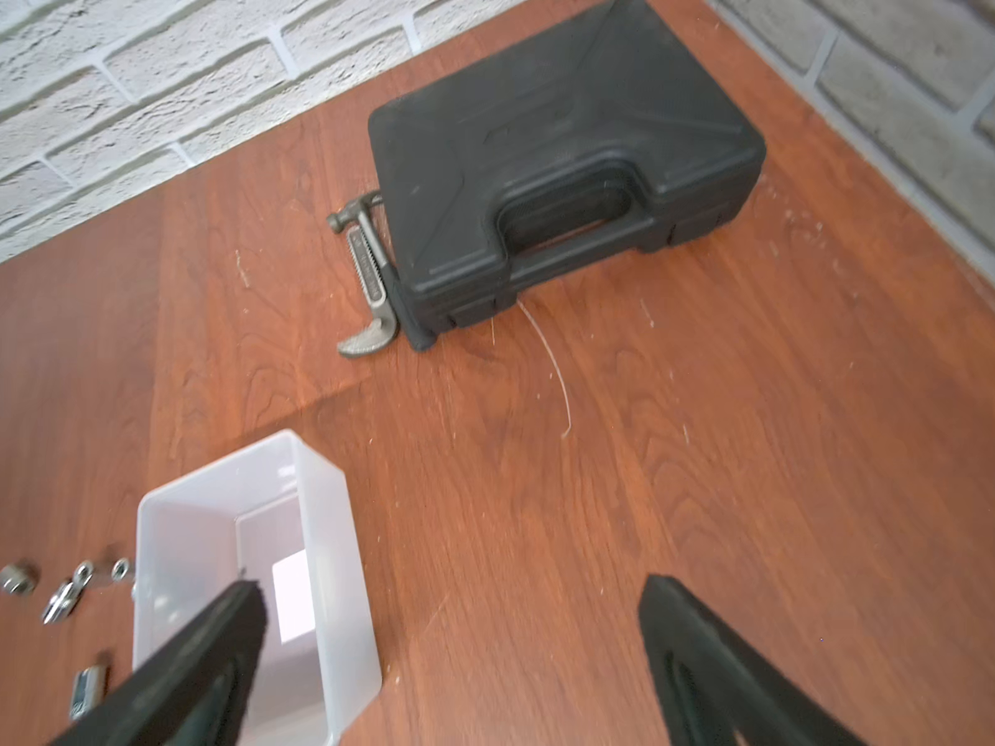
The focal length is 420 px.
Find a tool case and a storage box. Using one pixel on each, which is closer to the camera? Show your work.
Tool case: pixel (563, 148), depth ≈ 27.6 cm
Storage box: pixel (242, 459), depth ≈ 24.9 cm
Depths: 24.9 < 27.6
Answer: storage box
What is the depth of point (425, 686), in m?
0.24
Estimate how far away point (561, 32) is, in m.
0.32
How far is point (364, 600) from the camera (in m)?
0.26
